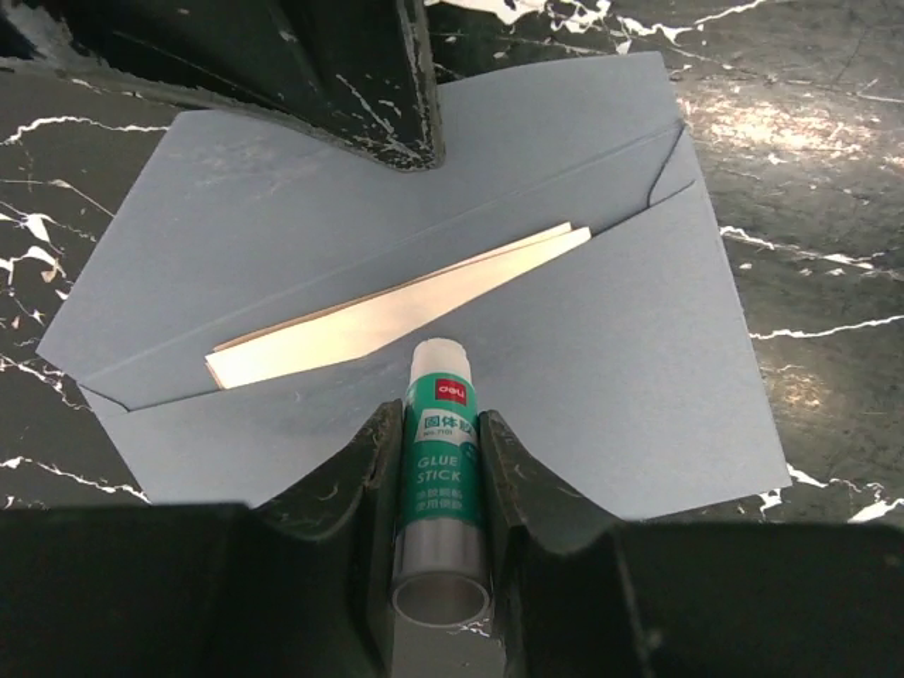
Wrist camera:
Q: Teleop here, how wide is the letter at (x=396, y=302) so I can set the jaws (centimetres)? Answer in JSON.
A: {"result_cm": 1.5}
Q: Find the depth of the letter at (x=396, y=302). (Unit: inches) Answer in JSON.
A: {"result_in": 6.5}
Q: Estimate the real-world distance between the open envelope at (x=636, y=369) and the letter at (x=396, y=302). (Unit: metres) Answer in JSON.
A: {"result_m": 0.073}
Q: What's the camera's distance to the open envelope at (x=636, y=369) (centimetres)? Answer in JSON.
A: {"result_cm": 15.9}
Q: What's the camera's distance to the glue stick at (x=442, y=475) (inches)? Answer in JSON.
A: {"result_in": 4.5}
